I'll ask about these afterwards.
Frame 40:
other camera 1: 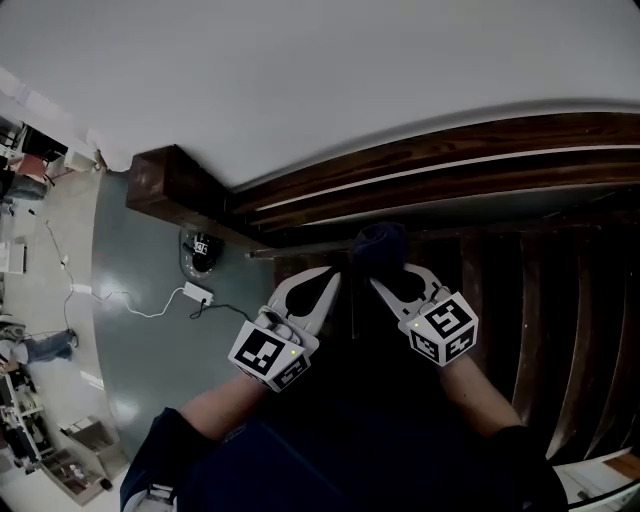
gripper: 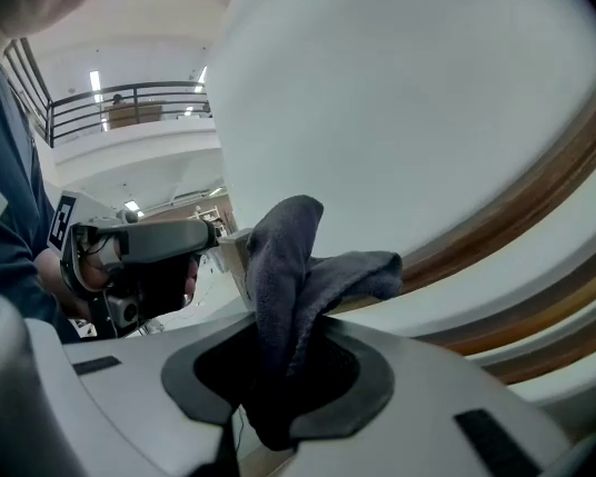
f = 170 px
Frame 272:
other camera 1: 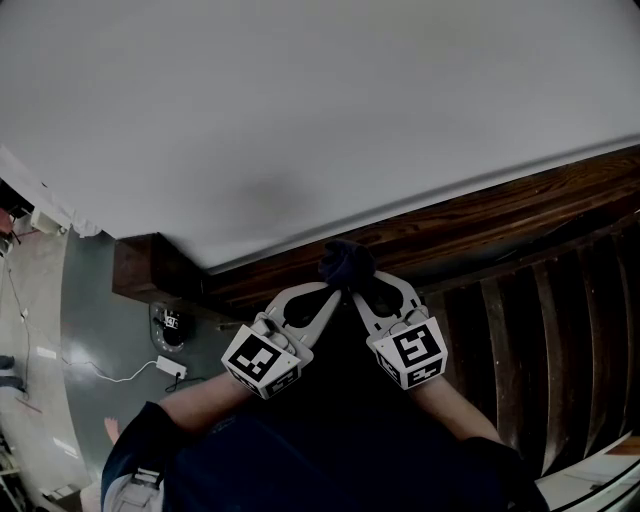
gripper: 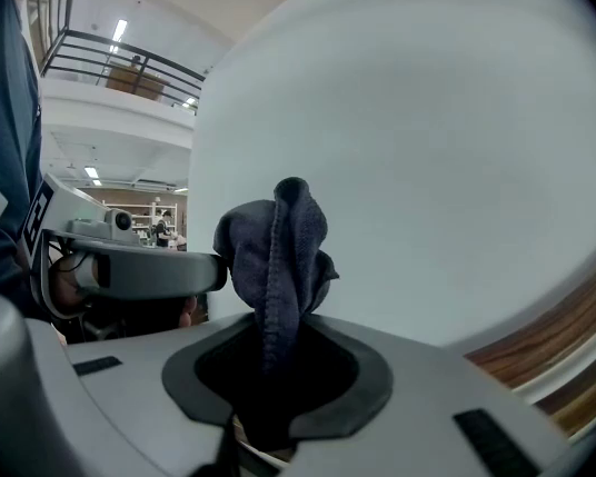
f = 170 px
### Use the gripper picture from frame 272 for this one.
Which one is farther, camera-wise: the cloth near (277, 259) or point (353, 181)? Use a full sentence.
Looking at the cloth near (277, 259) and point (353, 181), the one further back is point (353, 181).

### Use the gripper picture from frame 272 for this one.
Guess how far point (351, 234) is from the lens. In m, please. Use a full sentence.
In camera coordinates, point (351, 234) has a depth of 0.292 metres.

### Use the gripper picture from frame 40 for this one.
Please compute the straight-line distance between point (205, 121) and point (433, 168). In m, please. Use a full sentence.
The actual distance between point (205, 121) and point (433, 168) is close to 2.858 metres.

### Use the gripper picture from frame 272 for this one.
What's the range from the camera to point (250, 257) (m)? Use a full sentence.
Along the camera's viewing axis, point (250, 257) is 0.092 metres out.

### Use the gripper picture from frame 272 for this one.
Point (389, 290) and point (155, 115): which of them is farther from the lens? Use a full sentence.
Of the two, point (389, 290) and point (155, 115), the farther is point (155, 115).

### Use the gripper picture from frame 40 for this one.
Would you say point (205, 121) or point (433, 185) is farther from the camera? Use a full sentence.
Between point (205, 121) and point (433, 185), the more distant from the lens is point (205, 121).

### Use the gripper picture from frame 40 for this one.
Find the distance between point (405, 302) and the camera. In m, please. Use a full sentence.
From where the picture was taken, point (405, 302) is about 0.404 metres away.

